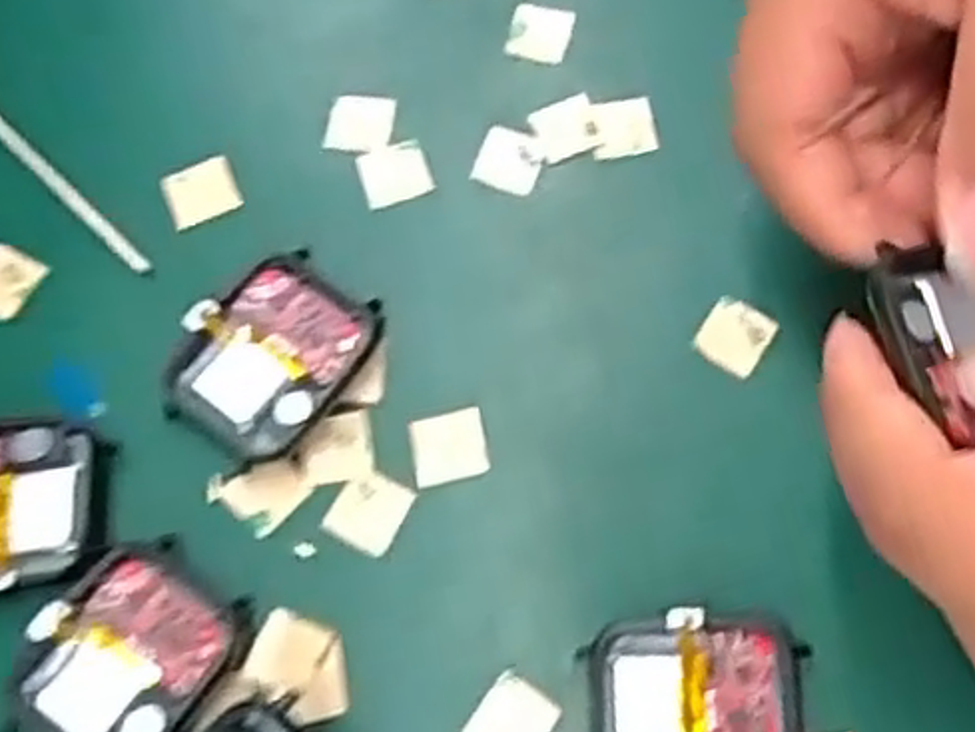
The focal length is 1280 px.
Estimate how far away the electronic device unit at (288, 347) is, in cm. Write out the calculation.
Opposite edges: (308, 254), (189, 424)
Real span ~ 4.8 cm
Span in the image = sqrt((308 - 189)**2 + (424 - 254)**2) = 208 px
Distance = focal length * real span / span in the image = 1280 * 4.8 / 208 = 29.5 cm
